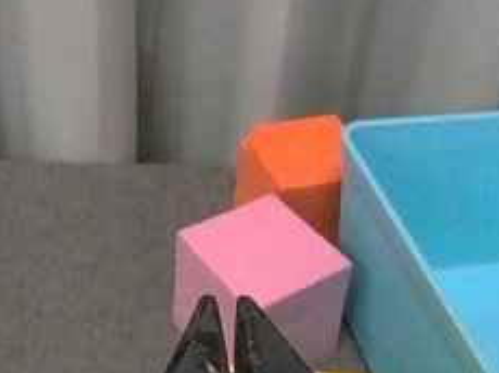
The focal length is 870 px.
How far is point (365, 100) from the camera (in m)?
0.613
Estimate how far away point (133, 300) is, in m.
0.456
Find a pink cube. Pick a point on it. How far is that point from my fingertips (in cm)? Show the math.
Where the fingertips would meet: at (201, 319), depth ≈ 10.0 cm
Pink cube: at (259, 278), depth ≈ 37.7 cm
Ahead = object depth - fingertip depth = 37.7 - 10.0 = 27.7 cm
Right of the fingertips ≈ 4.7 cm
Down from the fingertips ≈ 4.4 cm
Total distance = sqrt(ahead^2 + right^2 + down^2) = sqrt(27.7^2 + 4.7^2 + 4.4^2) = 28.4 cm
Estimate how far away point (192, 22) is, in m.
0.560
